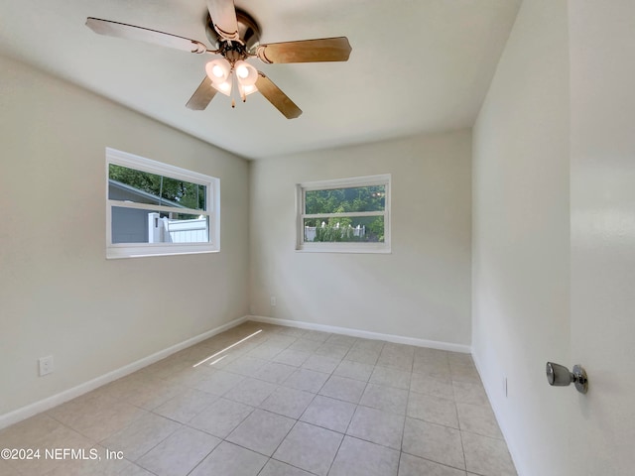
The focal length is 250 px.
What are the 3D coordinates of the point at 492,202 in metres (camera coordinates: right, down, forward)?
(1.28, -0.26, 1.84)

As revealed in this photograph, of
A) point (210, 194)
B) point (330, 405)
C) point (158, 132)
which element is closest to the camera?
point (330, 405)

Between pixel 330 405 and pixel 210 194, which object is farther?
pixel 210 194

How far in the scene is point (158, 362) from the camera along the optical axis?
251 cm

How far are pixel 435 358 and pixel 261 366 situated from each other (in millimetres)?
1774

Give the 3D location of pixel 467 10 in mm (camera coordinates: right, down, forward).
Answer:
(784, -1188, 1308)

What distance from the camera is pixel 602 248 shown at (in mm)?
508

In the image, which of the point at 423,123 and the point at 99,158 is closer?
the point at 99,158

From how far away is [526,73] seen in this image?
123cm

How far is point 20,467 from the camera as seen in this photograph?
1355 millimetres

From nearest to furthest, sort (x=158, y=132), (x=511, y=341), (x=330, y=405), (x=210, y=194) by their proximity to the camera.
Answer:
(x=511, y=341)
(x=330, y=405)
(x=158, y=132)
(x=210, y=194)

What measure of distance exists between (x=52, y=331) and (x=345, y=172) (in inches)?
123

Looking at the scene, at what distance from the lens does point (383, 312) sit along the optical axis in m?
3.04

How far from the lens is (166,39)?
4.08 ft

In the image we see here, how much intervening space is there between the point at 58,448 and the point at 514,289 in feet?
9.17

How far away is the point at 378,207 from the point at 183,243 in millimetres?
2420

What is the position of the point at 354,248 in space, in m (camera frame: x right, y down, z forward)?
(0.49, 0.14, 3.28)

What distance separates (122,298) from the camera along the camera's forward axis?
7.44ft

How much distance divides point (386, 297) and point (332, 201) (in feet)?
4.67

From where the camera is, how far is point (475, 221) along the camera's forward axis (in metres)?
2.51

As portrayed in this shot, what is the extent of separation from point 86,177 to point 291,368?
2.42 metres

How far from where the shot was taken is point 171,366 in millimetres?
2432

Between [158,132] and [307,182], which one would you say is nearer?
[158,132]
